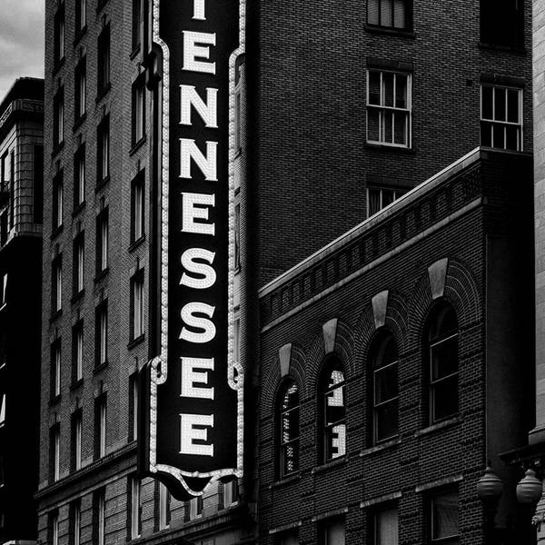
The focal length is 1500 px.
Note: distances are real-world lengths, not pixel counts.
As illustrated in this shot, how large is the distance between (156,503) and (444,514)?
63.7 ft

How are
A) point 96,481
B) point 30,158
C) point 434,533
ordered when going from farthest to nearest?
point 30,158 > point 96,481 > point 434,533

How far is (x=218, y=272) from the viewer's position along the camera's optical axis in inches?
1655

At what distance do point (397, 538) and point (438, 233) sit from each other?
6774 millimetres

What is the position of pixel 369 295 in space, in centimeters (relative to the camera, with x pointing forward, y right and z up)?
(3531, 228, -55)

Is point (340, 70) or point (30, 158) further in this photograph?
point (30, 158)

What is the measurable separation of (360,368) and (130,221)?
1974 centimetres

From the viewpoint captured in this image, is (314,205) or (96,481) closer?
(314,205)

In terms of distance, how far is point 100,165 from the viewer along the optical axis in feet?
190

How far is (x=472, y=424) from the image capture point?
29.7 meters

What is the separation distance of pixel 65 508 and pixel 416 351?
2961 cm

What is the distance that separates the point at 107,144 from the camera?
189ft

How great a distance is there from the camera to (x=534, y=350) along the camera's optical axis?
3000cm

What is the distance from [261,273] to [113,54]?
1744 centimetres

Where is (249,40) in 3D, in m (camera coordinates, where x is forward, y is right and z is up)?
(45.03, -0.70, 6.98)

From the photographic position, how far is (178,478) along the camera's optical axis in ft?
133

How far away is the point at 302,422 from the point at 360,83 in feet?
39.2

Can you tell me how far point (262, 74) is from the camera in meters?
44.2

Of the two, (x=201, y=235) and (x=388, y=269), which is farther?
(x=201, y=235)

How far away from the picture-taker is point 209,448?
41.1m

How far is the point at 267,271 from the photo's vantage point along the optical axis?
42.8 m

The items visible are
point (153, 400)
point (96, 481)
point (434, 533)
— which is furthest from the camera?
point (96, 481)

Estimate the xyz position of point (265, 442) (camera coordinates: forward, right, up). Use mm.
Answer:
(40656, -185, -4623)
